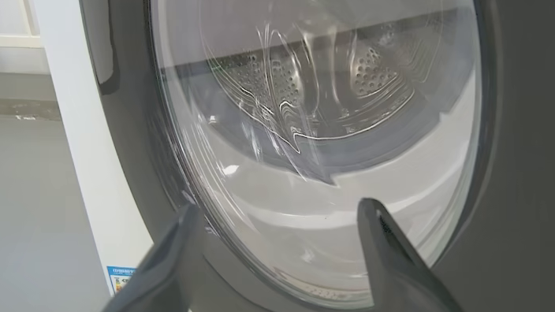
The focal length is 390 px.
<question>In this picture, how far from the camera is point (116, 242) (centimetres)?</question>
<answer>52.7 centimetres or so.</answer>
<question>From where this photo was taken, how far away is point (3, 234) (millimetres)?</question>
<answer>The depth is 791 millimetres.</answer>
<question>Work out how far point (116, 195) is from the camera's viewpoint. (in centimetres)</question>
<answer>Its depth is about 48.7 centimetres.</answer>
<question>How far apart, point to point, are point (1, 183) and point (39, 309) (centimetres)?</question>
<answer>They're about 44.2 centimetres apart.</answer>
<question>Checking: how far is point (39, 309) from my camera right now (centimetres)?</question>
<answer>Estimated at 64.3 centimetres.</answer>
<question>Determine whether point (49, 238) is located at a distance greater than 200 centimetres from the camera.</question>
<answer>No.</answer>
